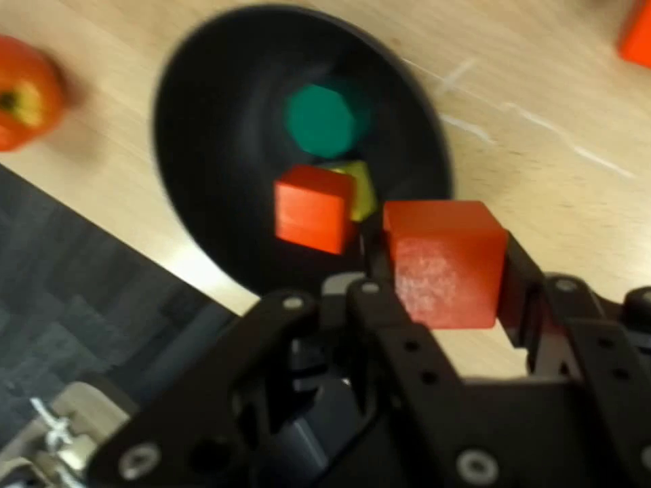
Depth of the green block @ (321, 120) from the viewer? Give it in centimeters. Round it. 27
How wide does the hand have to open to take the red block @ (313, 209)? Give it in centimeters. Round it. 4
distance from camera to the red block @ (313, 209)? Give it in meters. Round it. 0.26
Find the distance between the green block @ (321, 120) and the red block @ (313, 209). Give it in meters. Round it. 0.05
